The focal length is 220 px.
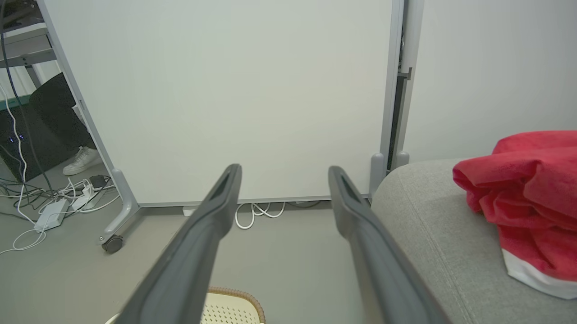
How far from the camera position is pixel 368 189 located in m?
0.800

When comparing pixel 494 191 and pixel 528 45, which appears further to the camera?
pixel 528 45

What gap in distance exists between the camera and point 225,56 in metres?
0.625

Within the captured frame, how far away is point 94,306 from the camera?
0.598 meters

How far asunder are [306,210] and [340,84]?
49.2 centimetres

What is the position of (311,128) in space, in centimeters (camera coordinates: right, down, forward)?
(7.9, -10.2, 70.8)

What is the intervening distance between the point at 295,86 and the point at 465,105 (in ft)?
1.680

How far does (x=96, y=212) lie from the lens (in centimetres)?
101.7

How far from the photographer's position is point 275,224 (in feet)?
2.734

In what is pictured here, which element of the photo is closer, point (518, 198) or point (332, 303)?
point (518, 198)

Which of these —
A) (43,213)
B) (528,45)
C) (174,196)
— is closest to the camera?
(528,45)

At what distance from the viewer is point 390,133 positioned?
70.2 centimetres

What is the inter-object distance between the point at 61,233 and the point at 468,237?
53.81 inches

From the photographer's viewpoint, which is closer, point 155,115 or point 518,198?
point 518,198

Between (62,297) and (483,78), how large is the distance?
140.8 centimetres

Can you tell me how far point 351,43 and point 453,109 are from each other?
371 millimetres

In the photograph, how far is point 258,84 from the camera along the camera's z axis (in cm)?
65.5

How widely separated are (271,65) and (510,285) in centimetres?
63.9

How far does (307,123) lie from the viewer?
2.297ft

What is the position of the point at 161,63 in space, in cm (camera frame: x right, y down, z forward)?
(-37.1, -29.0, 64.4)

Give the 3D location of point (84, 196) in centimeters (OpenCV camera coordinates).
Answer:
(-102.7, 18.2, 108.5)

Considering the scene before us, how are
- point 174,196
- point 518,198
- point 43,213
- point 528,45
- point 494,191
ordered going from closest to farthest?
point 518,198
point 494,191
point 528,45
point 174,196
point 43,213

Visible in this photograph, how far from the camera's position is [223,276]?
656 millimetres
